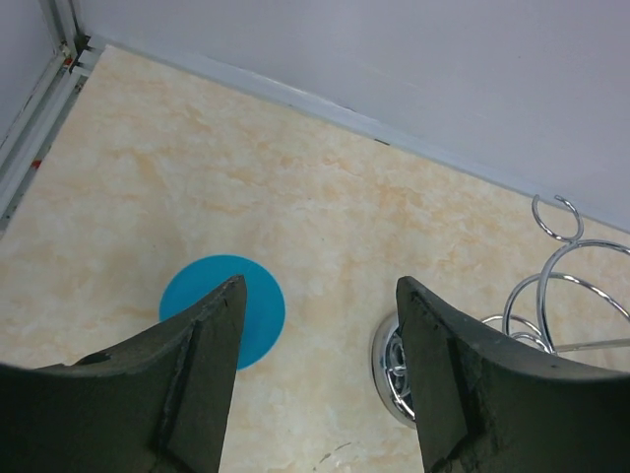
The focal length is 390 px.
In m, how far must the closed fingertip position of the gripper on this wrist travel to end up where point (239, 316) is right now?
0.033

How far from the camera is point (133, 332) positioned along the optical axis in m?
0.382

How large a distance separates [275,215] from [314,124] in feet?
0.540

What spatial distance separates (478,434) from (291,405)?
1.212 feet

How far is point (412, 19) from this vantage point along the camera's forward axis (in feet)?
1.476

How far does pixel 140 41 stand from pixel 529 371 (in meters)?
0.605

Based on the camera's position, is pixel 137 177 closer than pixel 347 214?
Yes

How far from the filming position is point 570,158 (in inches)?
24.04

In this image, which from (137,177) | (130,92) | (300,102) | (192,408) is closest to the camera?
(192,408)

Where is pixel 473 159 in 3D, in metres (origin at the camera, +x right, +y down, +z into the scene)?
(0.259, -0.131, 0.644)

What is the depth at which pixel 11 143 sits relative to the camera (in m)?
0.427

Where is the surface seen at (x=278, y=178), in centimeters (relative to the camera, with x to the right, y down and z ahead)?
(-5.5, -7.7, 50.6)

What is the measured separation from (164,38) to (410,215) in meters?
0.420

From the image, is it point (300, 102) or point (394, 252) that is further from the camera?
point (300, 102)

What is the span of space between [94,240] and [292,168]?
0.252 meters

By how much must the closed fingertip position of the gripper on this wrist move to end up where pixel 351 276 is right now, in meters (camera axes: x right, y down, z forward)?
(0.040, 0.031, 0.342)

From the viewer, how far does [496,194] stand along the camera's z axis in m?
0.642

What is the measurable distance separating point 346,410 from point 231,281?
1.124 feet

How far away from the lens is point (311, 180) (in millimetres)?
523

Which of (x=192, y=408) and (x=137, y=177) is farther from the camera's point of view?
(x=137, y=177)

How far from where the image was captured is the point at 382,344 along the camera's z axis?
455 millimetres

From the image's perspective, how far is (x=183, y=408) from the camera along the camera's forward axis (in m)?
0.084

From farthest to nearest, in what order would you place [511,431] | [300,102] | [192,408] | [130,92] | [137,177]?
[300,102] > [130,92] > [137,177] > [192,408] > [511,431]

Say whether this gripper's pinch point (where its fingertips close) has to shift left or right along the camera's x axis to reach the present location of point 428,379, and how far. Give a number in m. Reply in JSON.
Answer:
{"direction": "right", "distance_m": 0.029}

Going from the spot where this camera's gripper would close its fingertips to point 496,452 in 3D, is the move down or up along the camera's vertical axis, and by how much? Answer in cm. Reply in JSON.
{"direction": "down", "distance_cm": 2.0}

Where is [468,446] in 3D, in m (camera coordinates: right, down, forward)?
(0.030, 0.043, 0.078)

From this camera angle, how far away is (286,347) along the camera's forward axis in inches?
16.90
